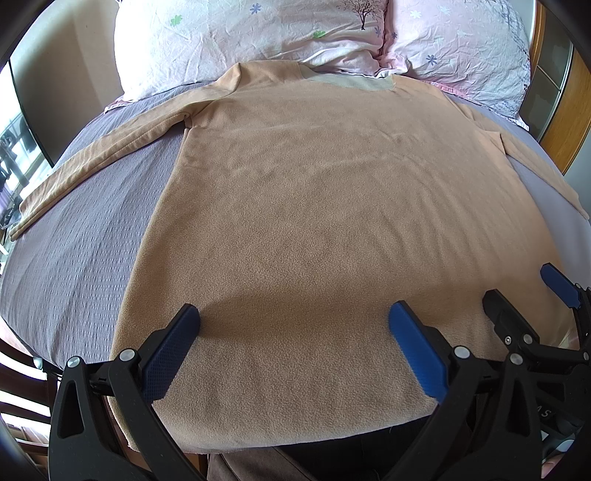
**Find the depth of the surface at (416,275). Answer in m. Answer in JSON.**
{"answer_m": 0.108}

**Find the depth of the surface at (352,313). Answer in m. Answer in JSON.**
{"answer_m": 0.098}

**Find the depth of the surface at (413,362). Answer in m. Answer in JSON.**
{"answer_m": 0.071}

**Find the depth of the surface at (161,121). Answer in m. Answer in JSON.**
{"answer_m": 0.175}

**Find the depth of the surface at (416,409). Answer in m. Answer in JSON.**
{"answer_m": 0.071}

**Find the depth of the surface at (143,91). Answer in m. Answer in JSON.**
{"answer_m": 0.284}

